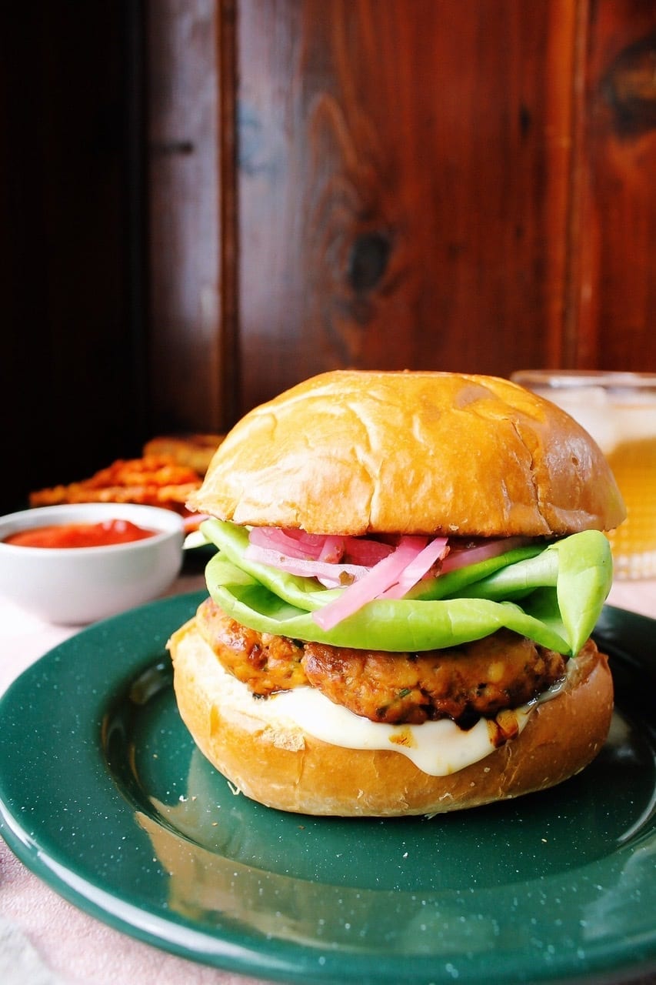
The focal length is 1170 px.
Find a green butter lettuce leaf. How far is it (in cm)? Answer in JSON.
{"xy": [435, 606], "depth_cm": 26.8}
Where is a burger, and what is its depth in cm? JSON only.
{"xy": [401, 595], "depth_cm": 27.2}
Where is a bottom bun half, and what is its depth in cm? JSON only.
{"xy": [377, 773], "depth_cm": 27.3}
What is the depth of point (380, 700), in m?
0.272
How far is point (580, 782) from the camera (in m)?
0.295
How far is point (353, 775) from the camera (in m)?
0.273
